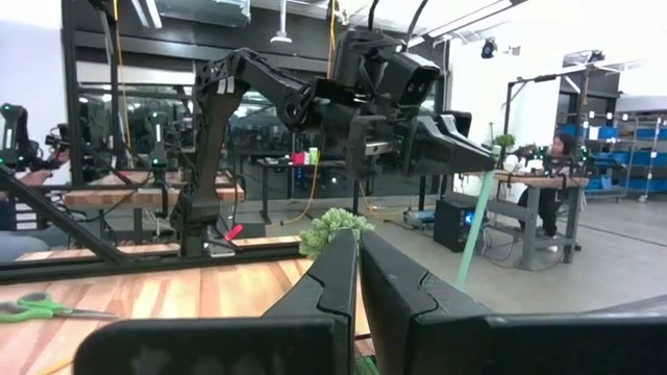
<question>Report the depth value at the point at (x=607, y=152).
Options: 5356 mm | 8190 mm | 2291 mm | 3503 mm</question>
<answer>5356 mm</answer>
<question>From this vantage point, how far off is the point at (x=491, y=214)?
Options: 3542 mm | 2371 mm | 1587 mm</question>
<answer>3542 mm</answer>
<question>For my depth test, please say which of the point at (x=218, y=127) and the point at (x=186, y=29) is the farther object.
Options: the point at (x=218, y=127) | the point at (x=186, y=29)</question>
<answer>the point at (x=186, y=29)</answer>
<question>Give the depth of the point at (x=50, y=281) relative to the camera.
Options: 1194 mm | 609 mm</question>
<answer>609 mm</answer>
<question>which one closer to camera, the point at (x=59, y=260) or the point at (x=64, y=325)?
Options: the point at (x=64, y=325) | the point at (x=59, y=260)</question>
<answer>the point at (x=64, y=325)</answer>
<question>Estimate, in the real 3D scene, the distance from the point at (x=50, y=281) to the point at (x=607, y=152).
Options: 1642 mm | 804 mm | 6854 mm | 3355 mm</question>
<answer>6854 mm</answer>
